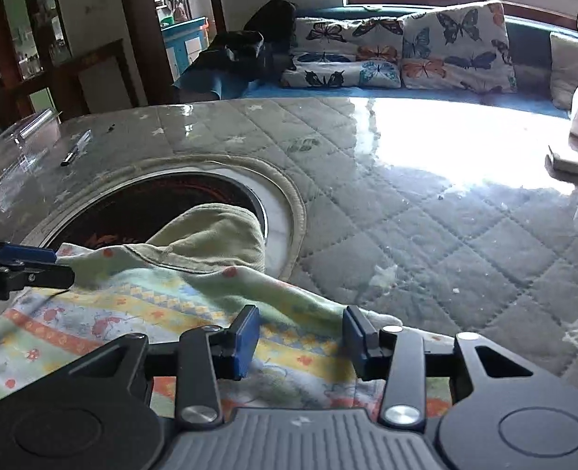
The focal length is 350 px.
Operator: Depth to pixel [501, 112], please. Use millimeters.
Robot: 382 mm
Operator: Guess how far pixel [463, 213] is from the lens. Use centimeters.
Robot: 24 cm
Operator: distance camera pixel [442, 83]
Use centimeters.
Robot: 139 cm
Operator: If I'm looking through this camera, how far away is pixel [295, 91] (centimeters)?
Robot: 152 cm
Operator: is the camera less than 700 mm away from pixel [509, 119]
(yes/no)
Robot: yes
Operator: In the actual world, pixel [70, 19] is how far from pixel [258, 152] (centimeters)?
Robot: 315 cm
